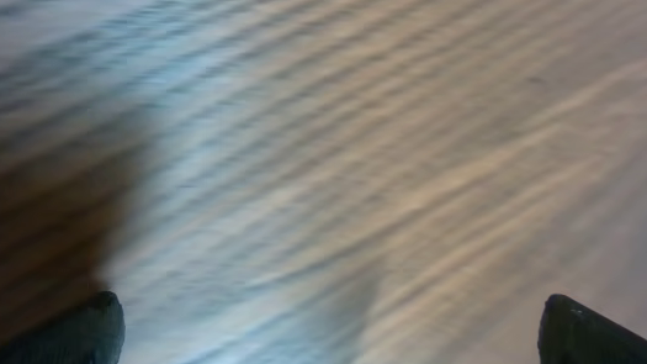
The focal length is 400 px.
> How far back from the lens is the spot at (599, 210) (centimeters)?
22.8
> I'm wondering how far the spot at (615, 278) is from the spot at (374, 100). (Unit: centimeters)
21.2
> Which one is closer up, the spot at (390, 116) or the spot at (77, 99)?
spot at (77, 99)
